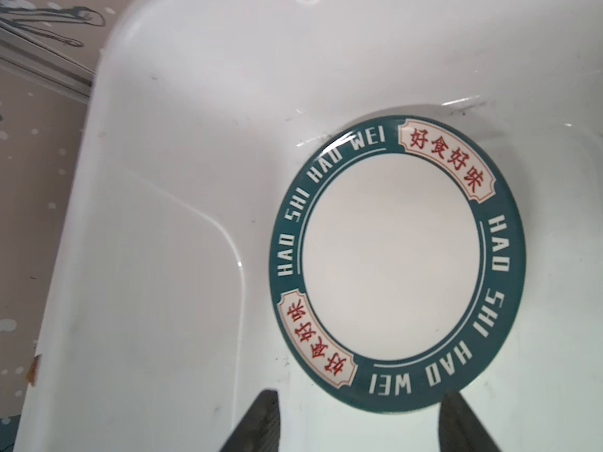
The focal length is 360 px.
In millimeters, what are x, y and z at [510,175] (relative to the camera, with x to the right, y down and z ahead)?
(129, -29, 201)

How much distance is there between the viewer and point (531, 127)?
0.197 metres

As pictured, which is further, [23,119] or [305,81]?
[23,119]

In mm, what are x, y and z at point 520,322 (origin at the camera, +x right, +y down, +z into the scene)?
(125, 51, 189)

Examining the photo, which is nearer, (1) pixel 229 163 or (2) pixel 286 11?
(2) pixel 286 11

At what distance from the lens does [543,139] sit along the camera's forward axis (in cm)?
19.3

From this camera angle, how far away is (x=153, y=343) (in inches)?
8.75

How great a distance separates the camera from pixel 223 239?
26.1 centimetres

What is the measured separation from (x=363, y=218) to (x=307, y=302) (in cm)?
7.1

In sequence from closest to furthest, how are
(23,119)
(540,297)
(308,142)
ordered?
(540,297)
(308,142)
(23,119)

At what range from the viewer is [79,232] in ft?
0.662

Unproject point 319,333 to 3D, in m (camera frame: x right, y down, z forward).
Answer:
(0.014, 0.070, 0.256)

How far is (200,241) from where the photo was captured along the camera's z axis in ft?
0.813

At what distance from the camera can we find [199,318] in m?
0.244

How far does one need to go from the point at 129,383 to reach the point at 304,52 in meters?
0.199

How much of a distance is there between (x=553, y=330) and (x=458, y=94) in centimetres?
14.4

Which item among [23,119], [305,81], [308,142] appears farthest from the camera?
[23,119]

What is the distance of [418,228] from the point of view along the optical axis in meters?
0.222

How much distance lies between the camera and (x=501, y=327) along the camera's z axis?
18.1 centimetres

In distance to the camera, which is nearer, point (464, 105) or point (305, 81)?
point (464, 105)

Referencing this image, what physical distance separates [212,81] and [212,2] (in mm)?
56

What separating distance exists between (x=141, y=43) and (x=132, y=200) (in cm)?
8.5

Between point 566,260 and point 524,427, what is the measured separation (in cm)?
8.8
